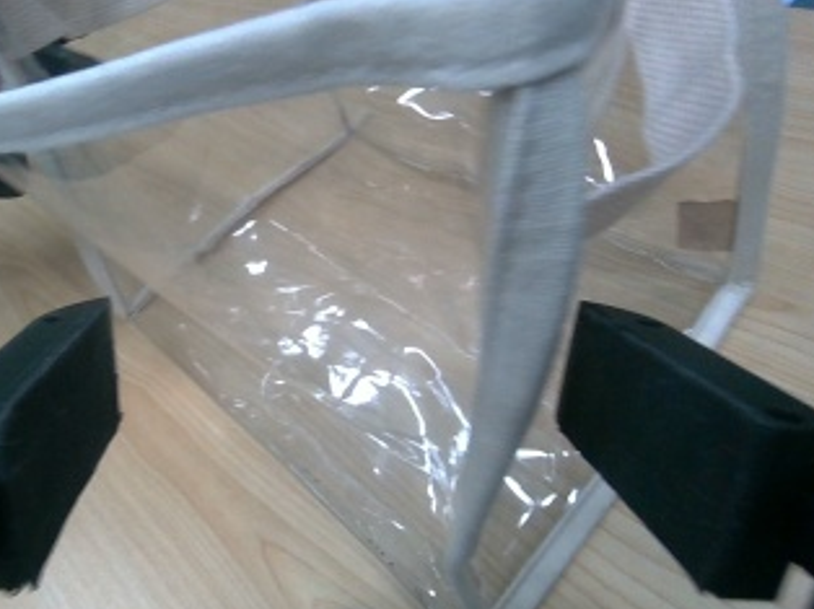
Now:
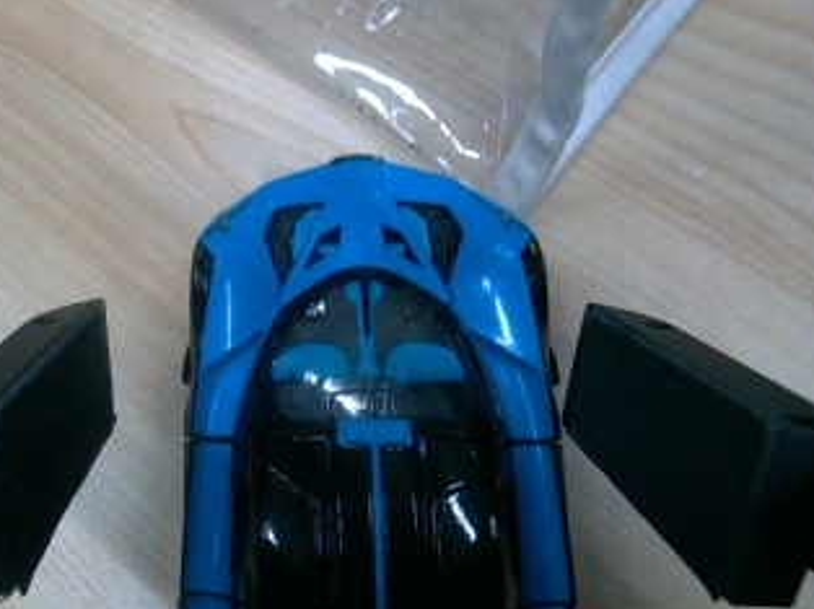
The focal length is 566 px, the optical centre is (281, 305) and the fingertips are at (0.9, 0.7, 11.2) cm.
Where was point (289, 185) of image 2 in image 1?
out of view
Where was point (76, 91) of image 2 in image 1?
[199, 517]
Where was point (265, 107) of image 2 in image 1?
[319, 544]
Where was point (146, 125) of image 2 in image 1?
[241, 550]
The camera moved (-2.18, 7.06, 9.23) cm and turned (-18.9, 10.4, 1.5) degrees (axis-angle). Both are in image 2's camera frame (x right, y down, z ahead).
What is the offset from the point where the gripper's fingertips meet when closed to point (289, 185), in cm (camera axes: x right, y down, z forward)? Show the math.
Same point in image 1: out of view, so can't triangulate
Estimated depth: about 12.0 cm
Right of the camera = (x - centre x) * depth / focal length = (289 - 281) * 12.0 / 566 = 0.2 cm
Down from the camera = (y - centre y) * depth / focal length = (185 - 305) * 12.0 / 566 = -2.5 cm
From the fingertips = (right, down, depth) - fingertips = (0.2, -2.5, 12.0) - (0.9, 0.7, 11.2) = (-0.7, -3.2, 0.8) cm
Is that point where the fingertips would close? no
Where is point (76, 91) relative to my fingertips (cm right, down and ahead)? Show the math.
Same point in image 1: (199, 517)
Lens distortion: small
Corrected for the turn = (199, 517) rotated by (18.9, -10.4, -1.5) degrees = (102, 328)
Parallax in y = 328 - 91 = 237 px
Pixels from centre = 328 - 305 = 23 px
Depth = (focal length * move down - pixels from centre * move ahead) / parallax = (566 * 7.06 - 23 * 9.23) / 237 = (3995.96 - 212.29) / 237 = 3783.67 / 237 = 16.0 cm
Right of the camera = (x - centre x) * depth / focal length = (76 - 281) * 16.0 / 566 = -5.8 cm
Down from the camera = (y - centre y) * depth / focal length = (91 - 305) * 16.0 / 566 = -6.0 cm
From the fingertips = (right, down, depth) - fingertips = (-5.8, -6.0, 16.0) - (0.9, 0.7, 11.2) = (-6.7, -6.7, 4.8) cm
Is that point where the fingertips would close? no
